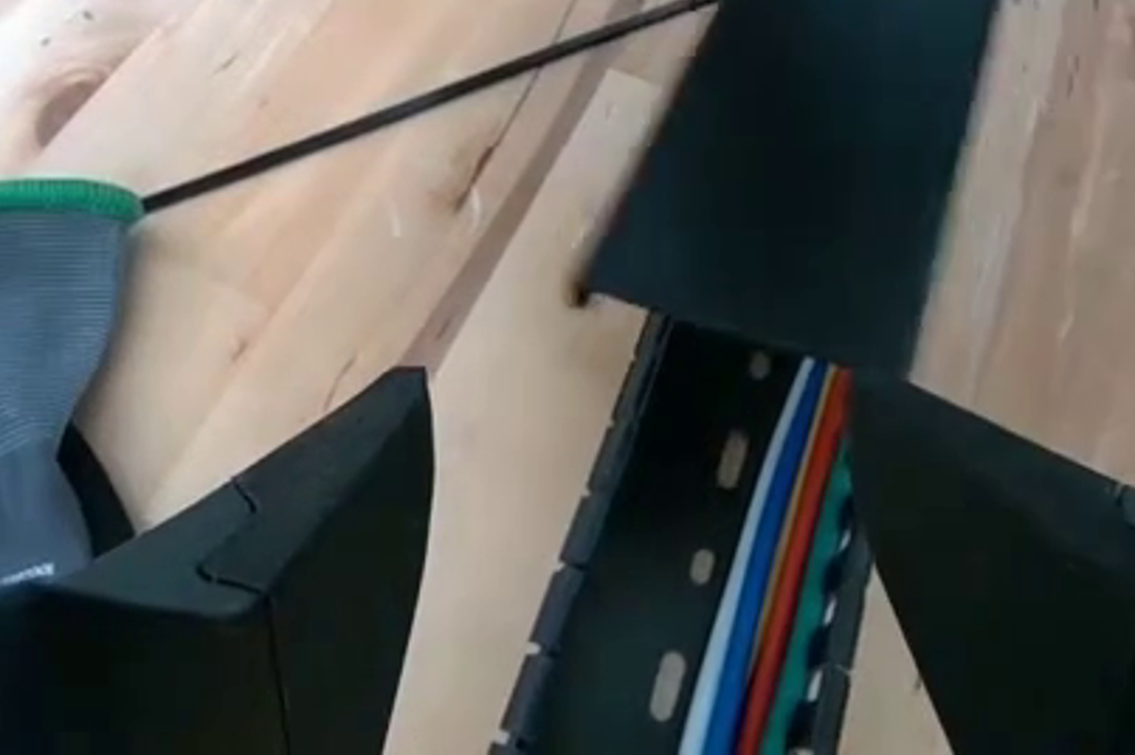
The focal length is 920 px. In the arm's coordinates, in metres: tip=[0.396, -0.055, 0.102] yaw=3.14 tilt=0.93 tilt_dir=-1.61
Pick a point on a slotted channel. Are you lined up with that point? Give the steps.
Slotted channel: at (632, 629)
Going straight down, the gripper lands at: (595, 603)
Error right in the picture ≈ 0.008 m
Error up in the picture ≈ -0.005 m
Picture right, in the arm's axes = (cos(yaw), sin(yaw)) = (cos(3.14), sin(3.14)) = (-1.000, 0.002)
Picture up, in the arm's axes = (-sin(yaw), cos(yaw)) = (-0.002, -1.000)
Move = error right × picture right + error up × picture up = 0.008 × (-1.000, 0.002) + (-0.005) × (-0.002, -1.000) = (-0.008, 0.005) m
Goal = tip + move = (0.396, -0.055) + (-0.008, 0.005) = (0.388, -0.050) m
Length of the move = √((-0.008)² + 0.005²) = 0.009 m
Lined up (within 0.02 m)? 0.009 < 0.02, so yes
